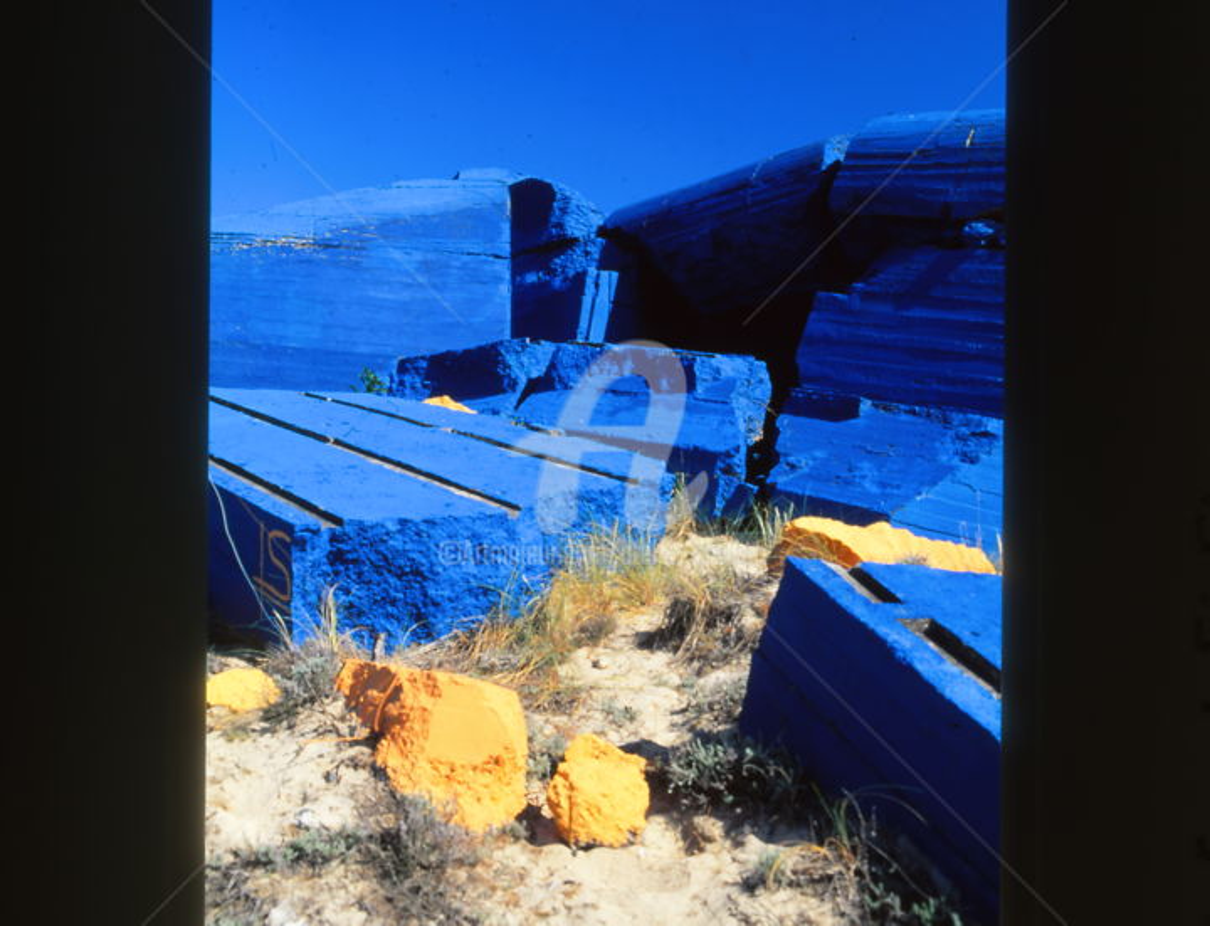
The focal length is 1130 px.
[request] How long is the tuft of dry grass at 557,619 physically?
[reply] 1.1 metres
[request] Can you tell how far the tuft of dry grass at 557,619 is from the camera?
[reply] 4.5 metres
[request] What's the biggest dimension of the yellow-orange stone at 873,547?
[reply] 0.9 metres
